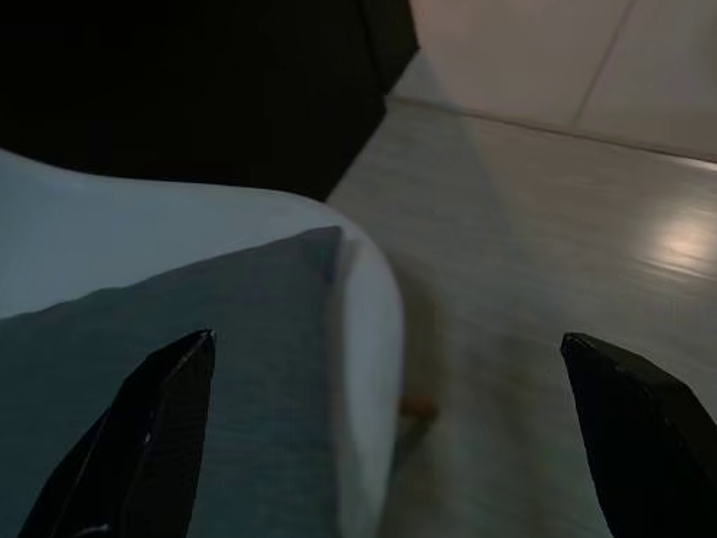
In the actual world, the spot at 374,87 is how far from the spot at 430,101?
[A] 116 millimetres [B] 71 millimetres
A
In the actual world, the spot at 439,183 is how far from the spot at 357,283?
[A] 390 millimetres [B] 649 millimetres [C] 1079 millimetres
B
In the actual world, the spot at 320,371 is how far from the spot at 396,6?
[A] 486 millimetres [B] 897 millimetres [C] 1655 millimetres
B
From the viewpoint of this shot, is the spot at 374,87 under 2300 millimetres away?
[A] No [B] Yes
B
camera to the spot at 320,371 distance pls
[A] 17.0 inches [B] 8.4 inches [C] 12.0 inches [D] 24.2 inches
C
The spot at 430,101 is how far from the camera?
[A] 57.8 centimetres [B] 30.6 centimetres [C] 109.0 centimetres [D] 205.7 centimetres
C
